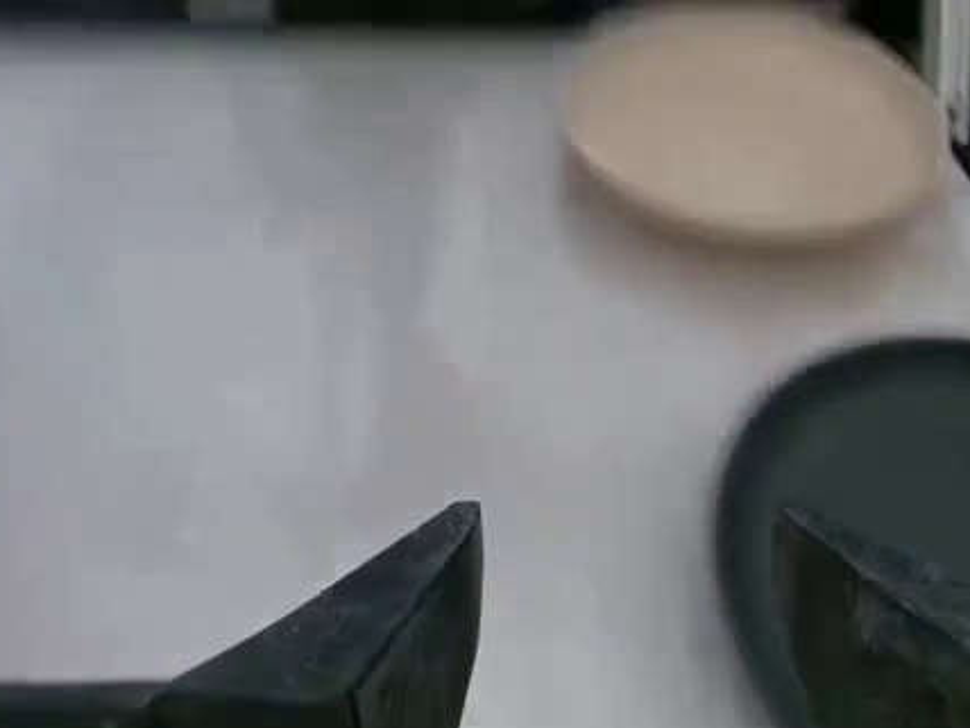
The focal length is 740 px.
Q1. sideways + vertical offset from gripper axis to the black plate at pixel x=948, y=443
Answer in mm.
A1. 141 millimeters right, 52 millimeters down.

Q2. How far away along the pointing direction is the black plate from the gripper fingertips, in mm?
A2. 167 millimeters.

